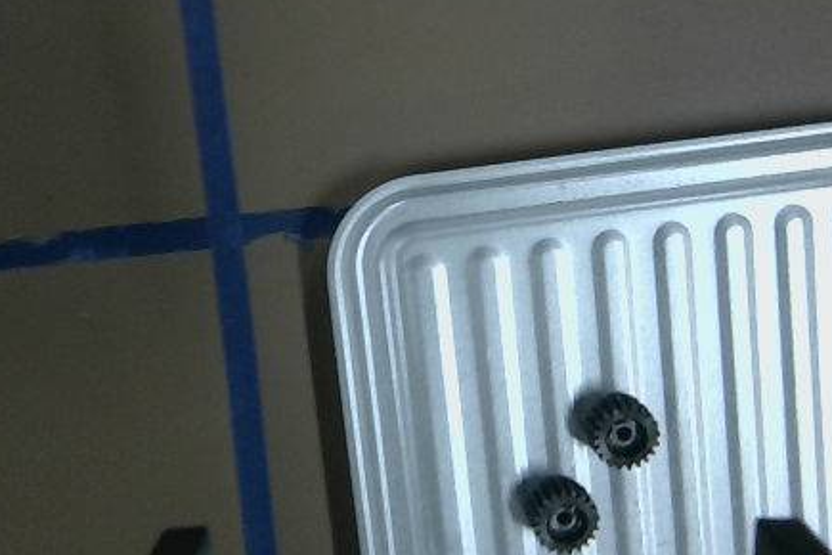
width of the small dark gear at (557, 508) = 2.2 centimetres
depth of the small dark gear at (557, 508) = 28.7 centimetres
